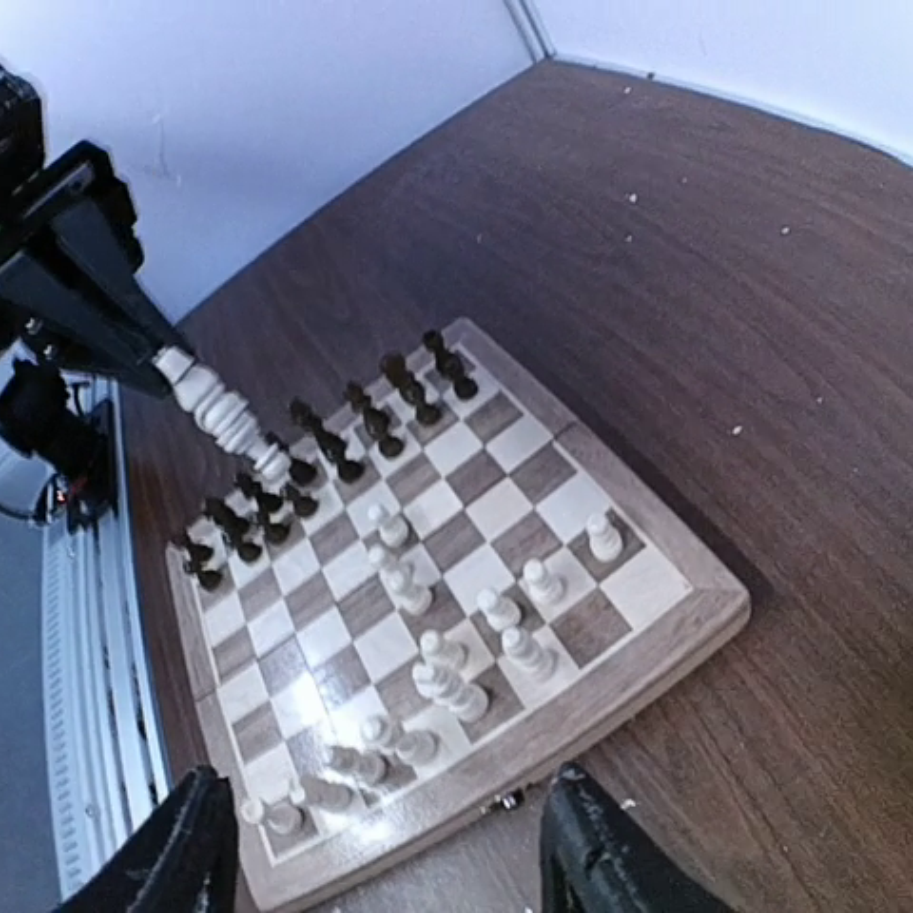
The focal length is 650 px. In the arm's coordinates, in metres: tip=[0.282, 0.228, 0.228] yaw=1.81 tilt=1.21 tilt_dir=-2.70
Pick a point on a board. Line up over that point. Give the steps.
Board: pixel (299, 647)
Spot straight below the gripper: (612, 865)
Gap right in the image ≈ -0.153 m
Gap up in the image ≈ 0.139 m
Image right, in the arm's axes = (cos(yaw), sin(yaw)) = (cos(1.81), sin(1.81)) = (-0.237, 0.972)
Image up, in the arm's axes = (-sin(yaw), cos(yaw)) = (-0.972, -0.237)
Move = gap right × image right + gap up × image up = -0.153 × (-0.237, 0.972) + 0.139 × (-0.972, -0.237) = (-0.099, -0.182) m
New position = tip + move = (0.282, 0.228) + (-0.099, -0.182) = (0.183, 0.046) m
Length of the move = √((-0.099)² + (-0.182)²) = 0.207 m
Lined up before the move (within 0.02 m)? 0.207 ≥ 0.02, so no
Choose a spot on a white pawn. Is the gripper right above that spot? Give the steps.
White pawn: pixel (531, 657)
Spot straight below the gripper: (612, 865)
Gap right in the image ≈ -0.014 m
Gap up in the image ≈ 0.092 m
Image right, in the arm's axes = (cos(yaw), sin(yaw)) = (cos(1.81), sin(1.81)) = (-0.237, 0.972)
Image up, in the arm's axes = (-sin(yaw), cos(yaw)) = (-0.972, -0.237)
Move = gap right × image right + gap up × image up = -0.014 × (-0.237, 0.972) + 0.092 × (-0.972, -0.237) = (-0.086, -0.035) m
New position = tip + move = (0.282, 0.228) + (-0.086, -0.035) = (0.196, 0.193) m
Length of the move = √((-0.086)² + (-0.035)²) = 0.093 m
Lined up (within 0.02 m)? 0.093 ≥ 0.02, so no
